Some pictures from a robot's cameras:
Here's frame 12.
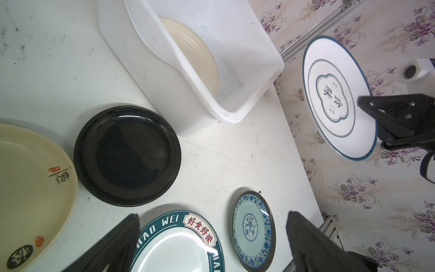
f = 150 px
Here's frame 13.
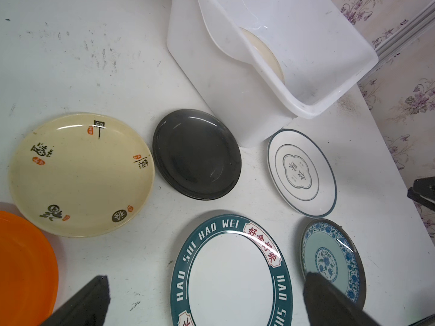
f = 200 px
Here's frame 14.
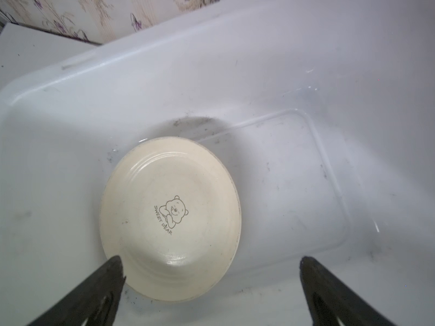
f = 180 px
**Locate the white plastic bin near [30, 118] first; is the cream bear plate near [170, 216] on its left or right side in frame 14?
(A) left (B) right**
B

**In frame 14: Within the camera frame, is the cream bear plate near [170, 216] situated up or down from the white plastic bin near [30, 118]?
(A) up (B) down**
B

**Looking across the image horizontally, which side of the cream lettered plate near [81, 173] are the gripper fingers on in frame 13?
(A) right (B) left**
A

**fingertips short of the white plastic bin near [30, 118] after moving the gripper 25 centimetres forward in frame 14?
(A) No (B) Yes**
A

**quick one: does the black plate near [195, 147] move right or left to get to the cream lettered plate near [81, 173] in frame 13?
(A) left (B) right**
A

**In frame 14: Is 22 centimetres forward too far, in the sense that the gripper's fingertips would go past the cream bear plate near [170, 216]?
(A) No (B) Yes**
B

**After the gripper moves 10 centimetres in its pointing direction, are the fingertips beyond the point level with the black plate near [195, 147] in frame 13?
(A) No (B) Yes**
A

